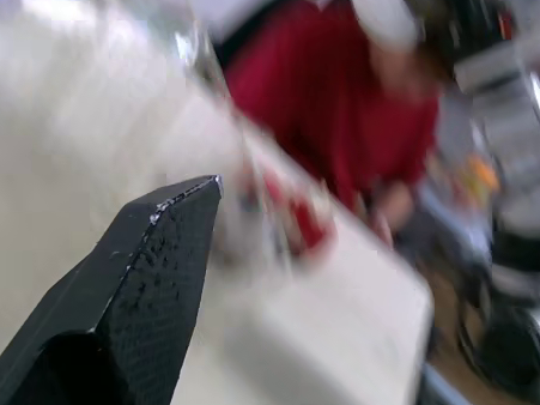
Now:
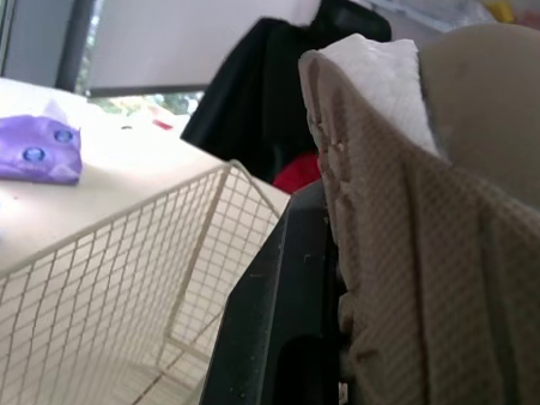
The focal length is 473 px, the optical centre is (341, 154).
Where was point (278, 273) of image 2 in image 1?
on the gripper
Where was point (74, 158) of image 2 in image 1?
out of view
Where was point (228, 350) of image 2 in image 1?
on the gripper
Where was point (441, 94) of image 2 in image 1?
moved
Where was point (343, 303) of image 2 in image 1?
moved
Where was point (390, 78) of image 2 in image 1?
moved
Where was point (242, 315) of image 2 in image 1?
on the gripper
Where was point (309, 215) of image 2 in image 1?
on the gripper
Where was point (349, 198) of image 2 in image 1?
moved
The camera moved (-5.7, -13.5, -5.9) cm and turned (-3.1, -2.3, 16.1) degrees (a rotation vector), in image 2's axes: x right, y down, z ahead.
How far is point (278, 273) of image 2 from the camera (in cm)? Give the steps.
Same point in image 1: it moves with the camera, so can't triangulate
Depth ~ 6.6 cm
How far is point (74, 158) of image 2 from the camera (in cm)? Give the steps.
Same point in image 1: out of view, so can't triangulate
Depth ~ 63.0 cm
